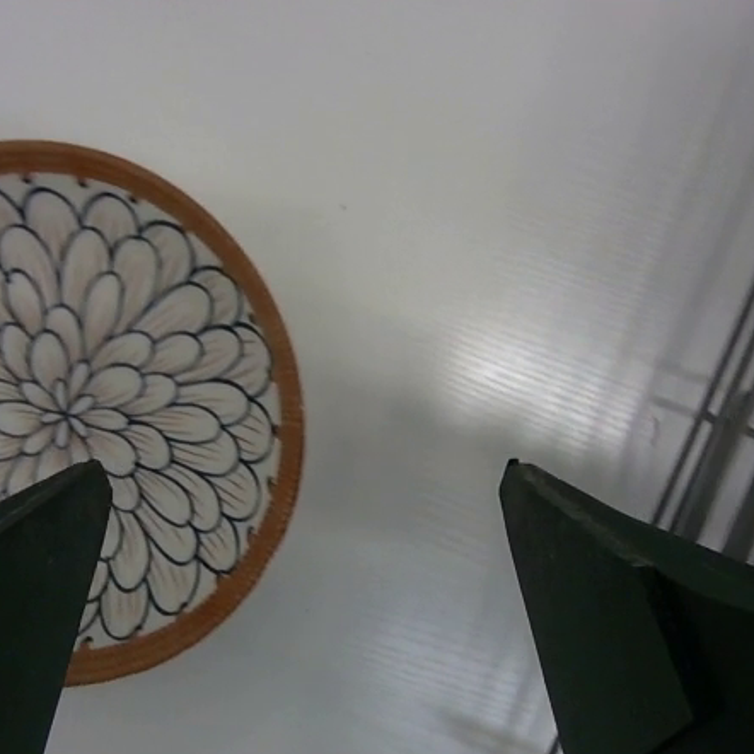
Is the scale-patterned plate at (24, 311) less than 40 cm from the gripper's fingertips? (yes/no)

Yes.

